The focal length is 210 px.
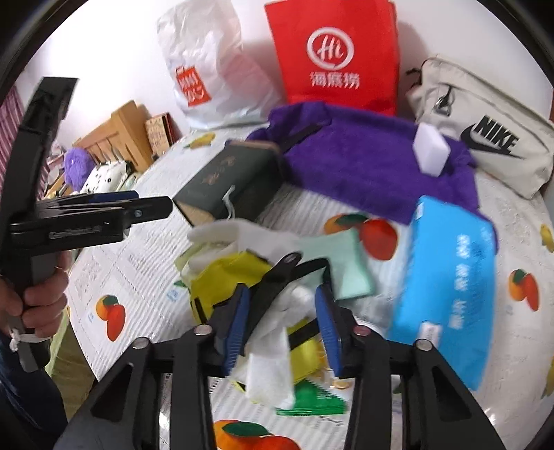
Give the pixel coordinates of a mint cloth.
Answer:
(346,267)

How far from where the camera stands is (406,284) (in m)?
0.13

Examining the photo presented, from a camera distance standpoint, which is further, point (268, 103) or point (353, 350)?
point (268, 103)

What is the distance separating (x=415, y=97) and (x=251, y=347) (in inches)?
18.02

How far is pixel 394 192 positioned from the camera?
19.8cm

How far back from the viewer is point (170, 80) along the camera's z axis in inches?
21.02

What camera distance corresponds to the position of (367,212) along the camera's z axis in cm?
23.3

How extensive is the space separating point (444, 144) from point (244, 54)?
40.0 centimetres

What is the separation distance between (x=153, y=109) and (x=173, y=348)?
975 millimetres

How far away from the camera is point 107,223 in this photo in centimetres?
8.9

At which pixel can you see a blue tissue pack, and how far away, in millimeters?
[446,301], 107 millimeters

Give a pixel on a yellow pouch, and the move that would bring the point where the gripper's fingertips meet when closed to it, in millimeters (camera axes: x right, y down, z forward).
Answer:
(225, 277), offset (-43, -6, 23)

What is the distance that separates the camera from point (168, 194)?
0.33 metres

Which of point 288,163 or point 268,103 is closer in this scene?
point 288,163

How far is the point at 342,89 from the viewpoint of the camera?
317 mm

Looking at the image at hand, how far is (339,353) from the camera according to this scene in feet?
0.22

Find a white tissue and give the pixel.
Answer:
[274,370]

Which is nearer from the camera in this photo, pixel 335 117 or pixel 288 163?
pixel 288 163

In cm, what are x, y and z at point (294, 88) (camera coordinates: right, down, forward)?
(2.8, -30.5, 36.6)

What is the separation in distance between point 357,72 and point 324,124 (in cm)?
12.4

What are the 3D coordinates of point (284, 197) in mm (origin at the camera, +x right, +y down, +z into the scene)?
(4, -49, 271)
